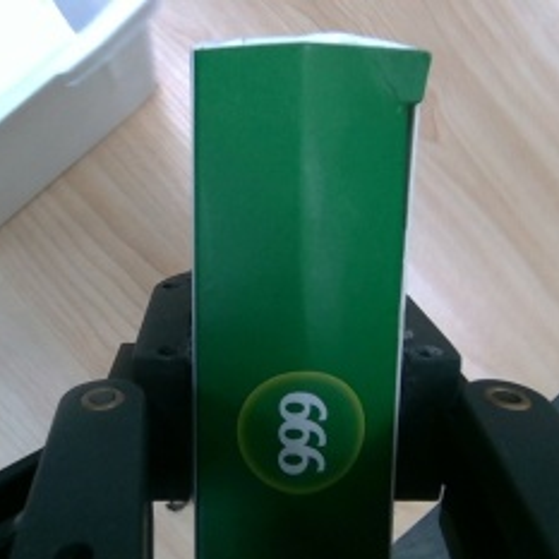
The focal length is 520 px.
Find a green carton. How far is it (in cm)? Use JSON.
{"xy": [305, 101], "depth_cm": 6.7}
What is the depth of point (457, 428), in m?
0.074
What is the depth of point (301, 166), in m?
0.068
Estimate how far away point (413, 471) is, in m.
0.083
